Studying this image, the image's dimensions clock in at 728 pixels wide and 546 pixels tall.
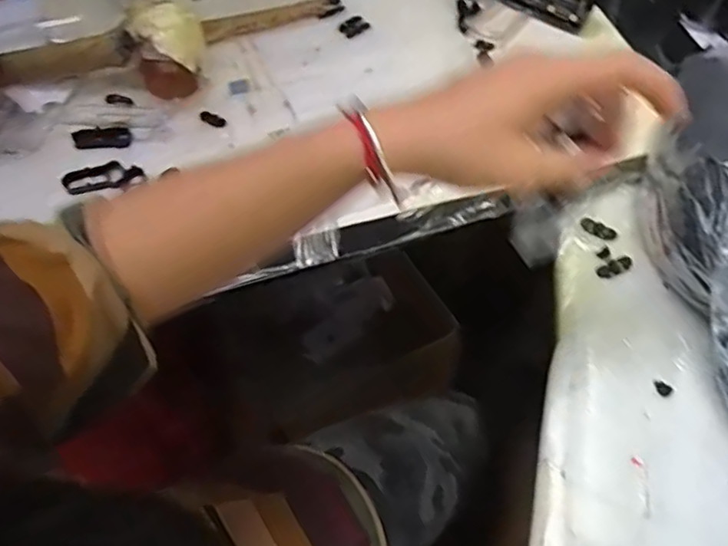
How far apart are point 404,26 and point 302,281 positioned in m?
0.705

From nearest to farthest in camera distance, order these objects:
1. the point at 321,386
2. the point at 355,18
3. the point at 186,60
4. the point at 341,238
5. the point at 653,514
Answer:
the point at 653,514 < the point at 341,238 < the point at 186,60 < the point at 355,18 < the point at 321,386

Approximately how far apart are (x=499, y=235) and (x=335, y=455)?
560 millimetres

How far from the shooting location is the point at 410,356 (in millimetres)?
985

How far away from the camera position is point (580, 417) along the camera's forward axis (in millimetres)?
411

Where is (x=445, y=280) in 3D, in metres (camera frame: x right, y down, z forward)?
(0.152, 0.014, 1.130)

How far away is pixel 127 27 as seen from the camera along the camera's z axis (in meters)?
0.548

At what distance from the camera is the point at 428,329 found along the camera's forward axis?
1.199m

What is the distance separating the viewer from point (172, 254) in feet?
1.136

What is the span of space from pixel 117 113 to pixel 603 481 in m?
0.504

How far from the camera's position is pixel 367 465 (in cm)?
61.6

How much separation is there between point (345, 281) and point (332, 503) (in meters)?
0.739

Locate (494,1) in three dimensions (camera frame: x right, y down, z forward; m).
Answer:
(0.143, -0.297, 0.664)

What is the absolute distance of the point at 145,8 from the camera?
548 mm

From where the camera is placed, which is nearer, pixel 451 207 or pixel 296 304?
pixel 451 207

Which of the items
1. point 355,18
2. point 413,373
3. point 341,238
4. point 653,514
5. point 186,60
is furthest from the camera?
point 413,373

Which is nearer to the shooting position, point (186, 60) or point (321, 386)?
point (186, 60)

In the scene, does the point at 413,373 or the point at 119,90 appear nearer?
the point at 119,90

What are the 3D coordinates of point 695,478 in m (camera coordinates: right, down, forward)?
(0.211, 0.131, 0.386)

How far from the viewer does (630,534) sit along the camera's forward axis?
0.370 m

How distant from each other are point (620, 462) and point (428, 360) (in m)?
0.600

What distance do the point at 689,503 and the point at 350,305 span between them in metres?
0.934

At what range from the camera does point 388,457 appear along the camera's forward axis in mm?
628
